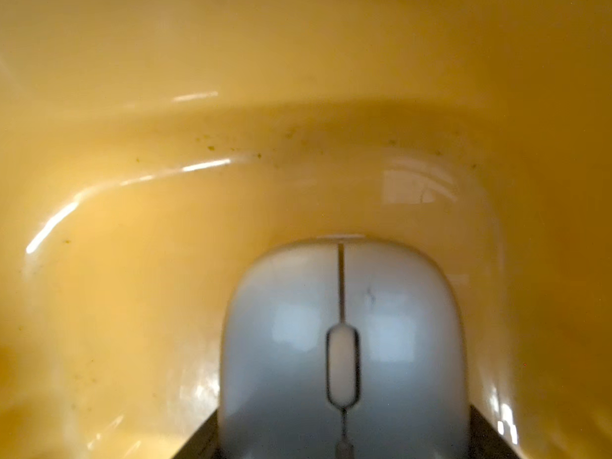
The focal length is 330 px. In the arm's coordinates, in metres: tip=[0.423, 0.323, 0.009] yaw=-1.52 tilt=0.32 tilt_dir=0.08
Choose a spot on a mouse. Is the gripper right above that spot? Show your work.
Mouse: pixel (341, 333)
Spot straight below the gripper: (352, 422)
Error right in the picture ~ -0.002 m
Error up in the picture ~ 0.034 m
Picture right, in the arm's axes = (cos(yaw), sin(yaw)) = (cos(-1.52), sin(-1.52)) = (0.051, -0.999)
Picture up, in the arm's axes = (-sin(yaw), cos(yaw)) = (0.999, 0.051)
Move = error right * picture right + error up * picture up = -0.002 * (0.051, -0.999) + 0.034 * (0.999, 0.051) = (0.034, 0.004) m
Target = tip + move = (0.423, 0.323) + (0.034, 0.004) = (0.457, 0.327) m
Distance to move = sqrt(0.034**2 + 0.004**2) = 0.034 m
Lined up (within 0.02 m)? 0.034 >= 0.02, so no
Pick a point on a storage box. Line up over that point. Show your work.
Storage box: pixel (105, 208)
Spot straight below the gripper: (352, 422)
Error right in the picture ~ -0.062 m
Error up in the picture ~ 0.056 m
Picture right, in the arm's axes = (cos(yaw), sin(yaw)) = (cos(-1.52), sin(-1.52)) = (0.051, -0.999)
Picture up, in the arm's axes = (-sin(yaw), cos(yaw)) = (0.999, 0.051)
Move = error right * picture right + error up * picture up = -0.062 * (0.051, -0.999) + 0.056 * (0.999, 0.051) = (0.053, 0.065) m
Target = tip + move = (0.423, 0.323) + (0.053, 0.065) = (0.476, 0.388) m
Distance to move = sqrt(0.053**2 + 0.065**2) = 0.084 m
Lined up before the move (within 0.02 m)? 0.084 >= 0.02, so no
